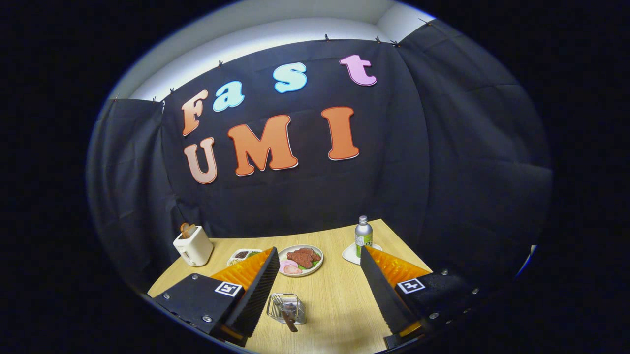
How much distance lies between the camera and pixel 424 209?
31.64 inches

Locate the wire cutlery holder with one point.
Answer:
[287, 309]

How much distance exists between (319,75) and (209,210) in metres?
1.125

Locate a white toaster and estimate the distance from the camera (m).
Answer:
(193, 244), 0.491 m

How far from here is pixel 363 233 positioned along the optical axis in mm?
469

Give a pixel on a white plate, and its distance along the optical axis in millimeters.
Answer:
[319, 265], 499 millimeters

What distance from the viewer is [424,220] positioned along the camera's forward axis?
822 mm

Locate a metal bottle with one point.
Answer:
(363, 234)

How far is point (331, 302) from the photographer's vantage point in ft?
1.083

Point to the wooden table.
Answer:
(339, 295)

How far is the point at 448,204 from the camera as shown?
66.4 cm

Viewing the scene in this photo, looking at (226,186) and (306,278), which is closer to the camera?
(306,278)

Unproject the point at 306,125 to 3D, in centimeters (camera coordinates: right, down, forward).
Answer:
(-6.4, -32.8, 74.0)

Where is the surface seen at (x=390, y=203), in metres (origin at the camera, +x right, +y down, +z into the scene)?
(0.394, 0.130, 0.838)

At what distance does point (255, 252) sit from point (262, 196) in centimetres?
34.1

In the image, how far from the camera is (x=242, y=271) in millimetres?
92

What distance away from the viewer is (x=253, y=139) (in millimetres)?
747

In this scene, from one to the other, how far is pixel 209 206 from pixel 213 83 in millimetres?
914

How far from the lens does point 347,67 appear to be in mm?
657

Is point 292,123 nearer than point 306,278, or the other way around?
point 306,278

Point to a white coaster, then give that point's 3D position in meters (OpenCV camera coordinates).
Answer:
[350, 254], at (0.115, 0.308, 0.545)

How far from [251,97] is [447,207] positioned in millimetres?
1267

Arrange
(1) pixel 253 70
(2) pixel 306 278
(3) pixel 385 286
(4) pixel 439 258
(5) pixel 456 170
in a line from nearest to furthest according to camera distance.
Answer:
(3) pixel 385 286 → (2) pixel 306 278 → (5) pixel 456 170 → (1) pixel 253 70 → (4) pixel 439 258
